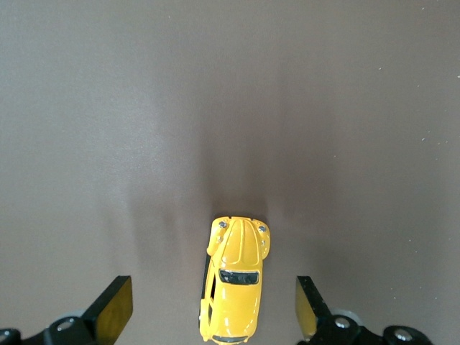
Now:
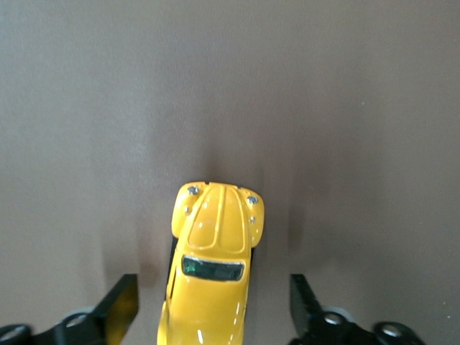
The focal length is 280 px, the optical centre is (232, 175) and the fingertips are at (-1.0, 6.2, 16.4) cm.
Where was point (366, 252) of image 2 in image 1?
[338, 257]
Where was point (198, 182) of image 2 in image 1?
[224, 217]
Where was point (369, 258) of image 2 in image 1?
[340, 261]
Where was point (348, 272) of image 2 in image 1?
[326, 271]
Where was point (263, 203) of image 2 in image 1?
[269, 230]
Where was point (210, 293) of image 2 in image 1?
[238, 293]
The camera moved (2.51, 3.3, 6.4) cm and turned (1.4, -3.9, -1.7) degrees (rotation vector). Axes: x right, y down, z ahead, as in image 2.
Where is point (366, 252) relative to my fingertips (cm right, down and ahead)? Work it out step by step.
Same point in image 1: (338, 257)
Lens distortion: small
With the camera's turn undone = (338, 257) rotated by (-1.4, 3.9, 1.7) degrees = (359, 270)
Disparity in y = 270 - 252 = 18 px
Pixels from centre = 270 - 175 = 95 px
Depth = (focal length × move down - pixels from centre × move ahead) / disparity = (280 × 3.3 - 95 × 6.4) / 18 = (924 - 608) / 18 = 316 / 18 = 17.6 cm
Right of the camera = (x - centre x) × depth / focal length = (366 - 232) × 17.6 / 280 = 8.4 cm
Down from the camera = (y - centre y) × depth / focal length = (252 - 175) × 17.6 / 280 = 4.8 cm
From the fingertips = (right, down, depth) - fingertips = (8.4, 4.8, 17.6) - (-1.0, 6.2, 16.4) = (9.4, -1.4, 1.2) cm
Between the fingers? no
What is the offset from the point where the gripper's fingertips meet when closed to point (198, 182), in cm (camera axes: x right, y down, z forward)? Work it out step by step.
Same point in image 1: (224, 217)
Lens distortion: small
With the camera's turn undone = (224, 217) rotated by (-1.4, 3.9, 1.7) degrees = (242, 224)
Disparity in x = 242 - 198 = 44 px
Pixels from centre = 242 - 232 = 10 px
Depth = (focal length × move right - pixels from centre × move ahead) / disparity = (280 × 2.51 - 10 × 6.4) / 44 = (702.8 - 64) / 44 = 638.8 / 44 = 14.5 cm
Right of the camera = (x - centre x) × depth / focal length = (198 - 232) × 14.5 / 280 = -1.8 cm
Down from the camera = (y - centre y) × depth / focal length = (182 - 175) × 14.5 / 280 = 0.4 cm
From the fingertips = (right, down, depth) - fingertips = (-1.8, 0.4, 14.5) - (-1.0, 6.2, 16.4) = (-0.8, -5.8, -1.9) cm
Between the fingers? no
